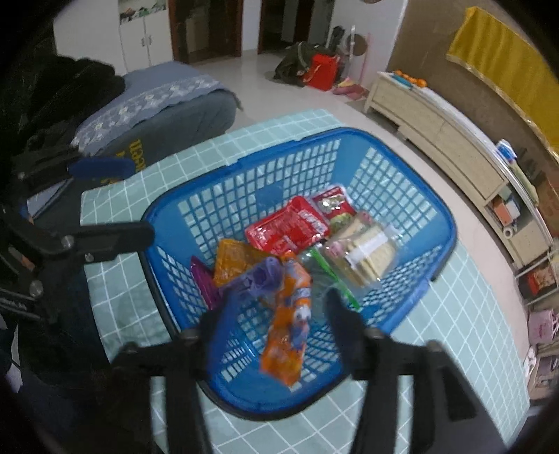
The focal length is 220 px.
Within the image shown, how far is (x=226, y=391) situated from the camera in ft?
0.307

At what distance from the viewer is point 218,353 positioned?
7.7 centimetres

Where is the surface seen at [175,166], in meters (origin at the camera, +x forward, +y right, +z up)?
(0.338, -0.192, 0.128)

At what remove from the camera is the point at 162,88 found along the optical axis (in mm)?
523

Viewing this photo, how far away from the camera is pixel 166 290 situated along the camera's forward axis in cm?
11.9

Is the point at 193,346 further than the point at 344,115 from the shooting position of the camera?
No

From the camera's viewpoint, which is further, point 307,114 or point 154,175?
point 307,114

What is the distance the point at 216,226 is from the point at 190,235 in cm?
3.0

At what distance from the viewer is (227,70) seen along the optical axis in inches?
65.88

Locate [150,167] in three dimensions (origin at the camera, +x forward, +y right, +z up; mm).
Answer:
(335, -249, 132)

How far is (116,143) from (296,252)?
1.898 ft

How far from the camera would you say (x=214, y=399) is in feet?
0.293

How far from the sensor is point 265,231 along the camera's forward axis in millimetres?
238

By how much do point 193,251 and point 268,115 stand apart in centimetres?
128.3

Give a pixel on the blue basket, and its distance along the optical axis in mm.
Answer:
(444, 224), 175 mm

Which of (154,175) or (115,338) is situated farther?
(154,175)

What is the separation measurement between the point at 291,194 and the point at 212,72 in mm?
2278

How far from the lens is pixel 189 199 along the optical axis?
0.556 feet
